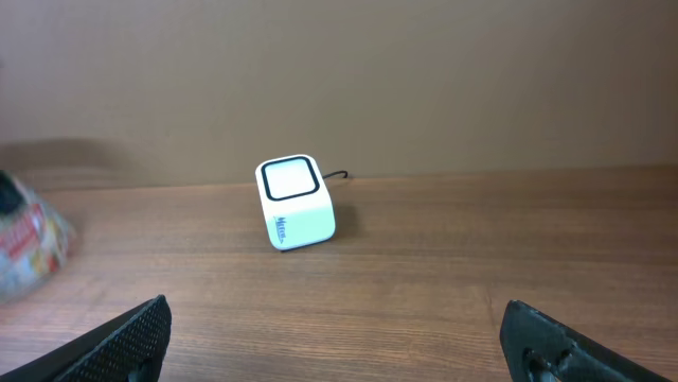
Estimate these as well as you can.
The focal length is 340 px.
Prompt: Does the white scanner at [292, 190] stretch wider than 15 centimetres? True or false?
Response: False

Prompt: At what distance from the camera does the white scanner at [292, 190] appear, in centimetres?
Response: Roughly 46.0 centimetres from the viewpoint.

